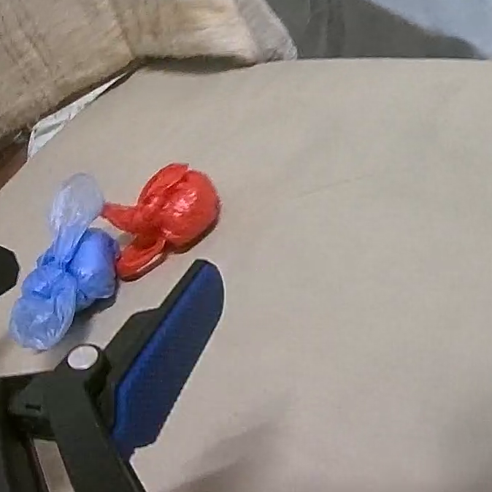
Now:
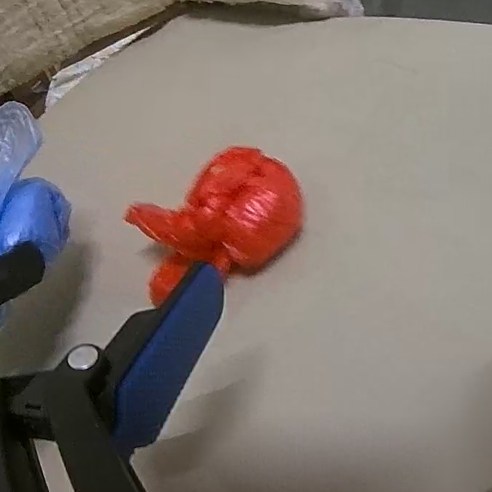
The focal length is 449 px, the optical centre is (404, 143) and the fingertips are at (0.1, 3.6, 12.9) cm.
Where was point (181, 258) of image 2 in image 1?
[138, 242]
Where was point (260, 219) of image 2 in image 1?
[184, 210]
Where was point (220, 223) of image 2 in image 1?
[159, 214]
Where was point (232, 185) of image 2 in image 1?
[167, 188]
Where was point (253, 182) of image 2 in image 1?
[181, 186]
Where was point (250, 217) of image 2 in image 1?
[178, 209]
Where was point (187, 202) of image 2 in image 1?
[139, 200]
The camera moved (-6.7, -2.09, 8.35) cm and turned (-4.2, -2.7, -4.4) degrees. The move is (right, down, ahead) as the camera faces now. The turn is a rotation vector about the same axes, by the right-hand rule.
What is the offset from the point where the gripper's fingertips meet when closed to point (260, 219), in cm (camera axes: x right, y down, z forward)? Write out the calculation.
Match in image 1: (184, 210)
Lens distortion: significant, but it mostly cancels in the depth
With the camera's turn undone = (184, 210) rotated by (4.2, 2.7, 4.4) degrees = (208, 160)
Shift in y = 160 - 219 = -59 px
Pixels from centre = 160 - 143 = 17 px
Depth = (focal length * move down - pixels from centre * move ahead) / shift = (449 * (-2.09) - 17 * 8.35) / (-59) = (-938.41 - 141.95) / (-59) = -1080.36 / (-59) = 18.3 cm
Right of the camera ~ -6.2 cm
Down from the camera ~ 3.2 cm
From the fingertips = (right, down, depth) - fingertips = (-6.2, 3.2, 18.3) - (0.1, 3.6, 12.9) = (-6.3, -0.4, 5.4) cm
Between the fingers? no
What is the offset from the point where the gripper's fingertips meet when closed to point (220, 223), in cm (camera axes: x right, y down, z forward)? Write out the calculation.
Match in image 1: (159, 214)
Lens distortion: significant, but it mostly cancels in the depth
With the camera's turn undone = (159, 214) rotated by (4.2, 2.7, 4.4) degrees = (184, 162)
Shift in y = 162 - 223 = -61 px
Pixels from centre = 162 - 143 = 19 px
Depth = (focal length * move down - pixels from centre * move ahead) / shift = (449 * (-2.09) - 19 * 8.35) / (-61) = (-938.41 - 158.65) / (-61) = -1097.06 / (-61) = 18.0 cm
Right of the camera ~ -7.9 cm
Down from the camera ~ 3.5 cm
From the fingertips = (right, down, depth) - fingertips = (-7.9, 3.5, 18.0) - (0.1, 3.6, 12.9) = (-8.0, -0.1, 5.1) cm
Between the fingers? no
